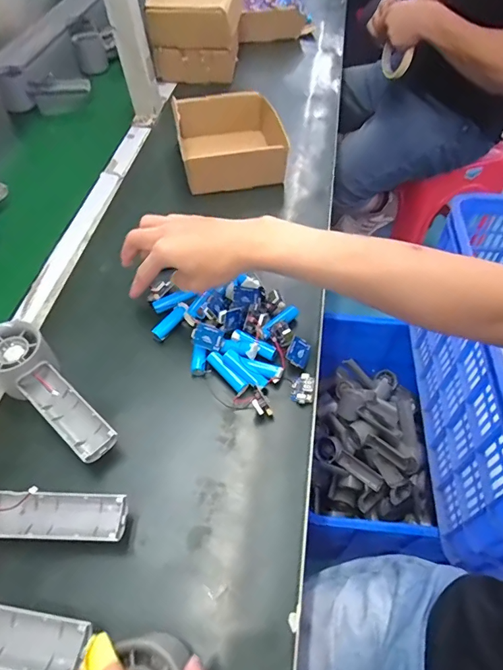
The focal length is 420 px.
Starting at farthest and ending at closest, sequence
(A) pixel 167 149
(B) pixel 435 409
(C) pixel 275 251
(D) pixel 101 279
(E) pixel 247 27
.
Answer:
(E) pixel 247 27
(B) pixel 435 409
(A) pixel 167 149
(D) pixel 101 279
(C) pixel 275 251

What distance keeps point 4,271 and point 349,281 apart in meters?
0.51

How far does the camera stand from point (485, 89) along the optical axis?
2.791ft

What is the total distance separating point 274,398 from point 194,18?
25.49 inches

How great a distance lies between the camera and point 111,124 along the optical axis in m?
0.80

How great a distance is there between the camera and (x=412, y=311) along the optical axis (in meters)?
0.38

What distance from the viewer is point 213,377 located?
43.2 centimetres

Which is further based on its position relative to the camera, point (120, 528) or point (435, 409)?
point (435, 409)

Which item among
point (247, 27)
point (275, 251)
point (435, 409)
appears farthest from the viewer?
point (247, 27)

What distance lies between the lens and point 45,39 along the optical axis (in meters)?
0.92

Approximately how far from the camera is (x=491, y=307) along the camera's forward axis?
0.34 metres

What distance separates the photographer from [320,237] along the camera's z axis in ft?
1.24

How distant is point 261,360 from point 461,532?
1.521 ft

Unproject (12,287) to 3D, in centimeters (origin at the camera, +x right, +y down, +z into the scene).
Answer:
(-34.9, -6.8, 62.9)

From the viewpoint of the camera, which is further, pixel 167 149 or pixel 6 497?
pixel 167 149

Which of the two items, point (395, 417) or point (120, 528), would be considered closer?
point (120, 528)

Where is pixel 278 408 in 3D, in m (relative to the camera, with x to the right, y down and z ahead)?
(0.027, 0.073, 0.410)

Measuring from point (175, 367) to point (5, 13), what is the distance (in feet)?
4.95

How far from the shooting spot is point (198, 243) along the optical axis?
1.292 ft

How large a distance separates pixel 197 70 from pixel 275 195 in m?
0.34

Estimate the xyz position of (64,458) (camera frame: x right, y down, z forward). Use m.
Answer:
(-0.169, 0.112, 0.382)

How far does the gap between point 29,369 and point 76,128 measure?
0.59 metres

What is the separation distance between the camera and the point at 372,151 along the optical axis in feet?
3.08
